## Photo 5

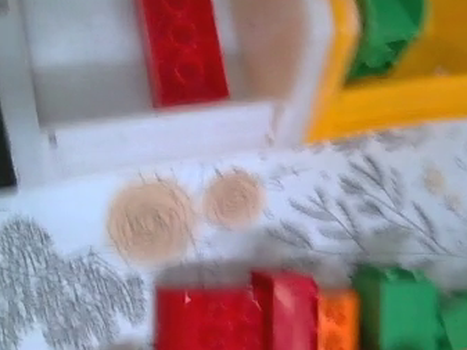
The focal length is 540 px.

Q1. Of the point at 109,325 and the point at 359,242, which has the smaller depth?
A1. point at 109,325

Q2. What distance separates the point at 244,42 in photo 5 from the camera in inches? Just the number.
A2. 10.4

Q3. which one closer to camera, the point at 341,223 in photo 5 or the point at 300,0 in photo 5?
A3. point at 300,0 in photo 5

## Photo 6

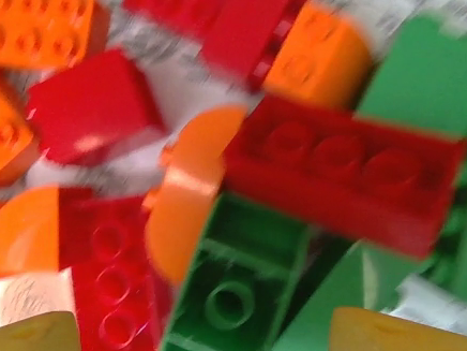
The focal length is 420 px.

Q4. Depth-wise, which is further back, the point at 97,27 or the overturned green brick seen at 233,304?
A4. point at 97,27

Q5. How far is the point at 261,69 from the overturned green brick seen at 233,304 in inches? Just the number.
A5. 3.1

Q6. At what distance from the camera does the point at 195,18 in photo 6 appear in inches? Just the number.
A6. 6.0

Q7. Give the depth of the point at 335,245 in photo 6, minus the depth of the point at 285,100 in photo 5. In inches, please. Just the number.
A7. -3.1

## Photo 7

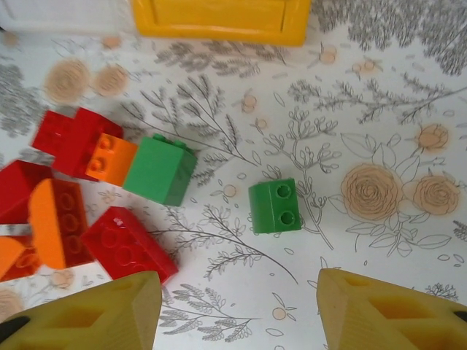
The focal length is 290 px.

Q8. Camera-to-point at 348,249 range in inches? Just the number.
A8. 7.5

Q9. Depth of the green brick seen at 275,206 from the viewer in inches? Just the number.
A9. 6.7

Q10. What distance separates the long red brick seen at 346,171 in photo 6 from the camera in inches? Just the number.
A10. 4.9

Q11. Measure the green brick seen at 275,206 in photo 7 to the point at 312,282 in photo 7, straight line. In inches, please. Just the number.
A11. 2.5

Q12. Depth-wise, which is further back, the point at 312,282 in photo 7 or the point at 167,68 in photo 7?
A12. point at 167,68 in photo 7

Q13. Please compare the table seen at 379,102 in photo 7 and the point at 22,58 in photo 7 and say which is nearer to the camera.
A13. table seen at 379,102 in photo 7

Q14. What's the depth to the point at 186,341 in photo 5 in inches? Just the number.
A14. 9.5

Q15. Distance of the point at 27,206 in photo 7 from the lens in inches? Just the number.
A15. 8.0

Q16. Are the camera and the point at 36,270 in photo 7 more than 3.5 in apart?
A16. Yes.

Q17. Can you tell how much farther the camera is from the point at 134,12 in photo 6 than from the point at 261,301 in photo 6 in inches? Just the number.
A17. 1.2

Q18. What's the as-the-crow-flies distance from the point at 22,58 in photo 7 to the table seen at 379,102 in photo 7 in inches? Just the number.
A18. 12.0

